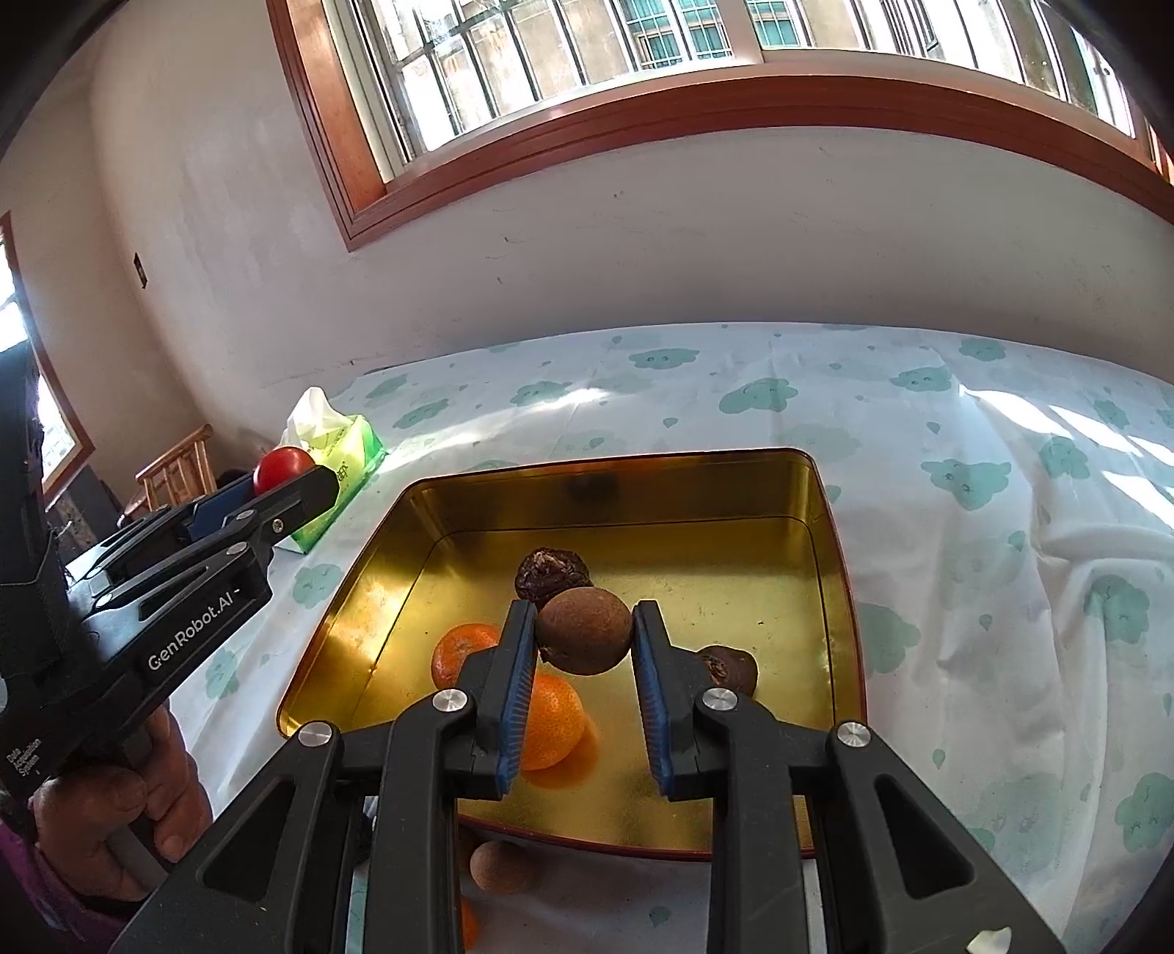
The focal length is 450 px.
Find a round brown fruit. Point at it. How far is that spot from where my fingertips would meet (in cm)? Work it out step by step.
Where the fingertips would meet: at (588, 624), depth: about 12.9 cm
Round brown fruit: at (585, 627), depth: about 10.8 cm
Ahead = object depth - fingertip depth = 10.8 - 12.9 = -2.1 cm
Right of the fingertips: about -0.1 cm
Down from the fingertips: about -0.5 cm
Distance = sqrt(ahead^2 + right^2 + down^2) = sqrt((-2.1)^2 + (-0.1)^2 + (-0.5)^2) = 2.2 cm
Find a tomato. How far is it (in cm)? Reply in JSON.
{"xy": [279, 465], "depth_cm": 15.5}
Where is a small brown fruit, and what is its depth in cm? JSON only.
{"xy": [499, 866], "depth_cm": 12.0}
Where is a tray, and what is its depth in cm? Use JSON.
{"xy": [727, 538], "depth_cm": 23.6}
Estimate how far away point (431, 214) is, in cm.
60.9
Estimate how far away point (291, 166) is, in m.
0.604
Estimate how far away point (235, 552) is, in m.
0.098
